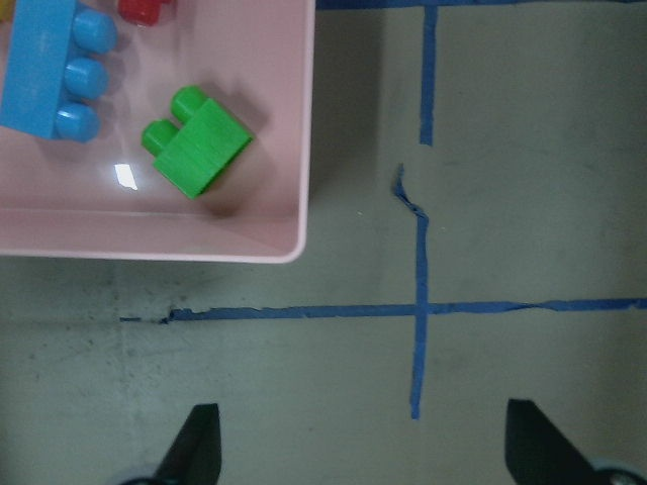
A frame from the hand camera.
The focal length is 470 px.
[request] the depth at the point at (97, 33)?
1: 31.4 cm
2: 8.1 cm
3: 4.1 cm
4: 16.0 cm
[reply] 1
[request] Quick check: how far is the point at (89, 288) from the point at (308, 302)?
1: 96.7 cm
2: 18.0 cm
3: 31.5 cm
4: 55.2 cm
[reply] 2
[request] which of the point at (155, 338) and the point at (443, 20) does the camera see from farther away
1: the point at (155, 338)
2: the point at (443, 20)
[reply] 1
[request] Checking: how far is the point at (443, 20) from the point at (97, 33)?
1: 13.3 cm
2: 7.4 cm
3: 24.1 cm
4: 4.1 cm
[reply] 3
[request] How far into the scene is the point at (89, 288), counting from the camera?
1: 68.7 cm
2: 38.4 cm
3: 21.5 cm
4: 12.0 cm
[reply] 2
[request] Give an estimate of the distance between the point at (333, 256) and the point at (26, 263).
1: 16.4 cm
2: 24.8 cm
3: 37.5 cm
[reply] 2
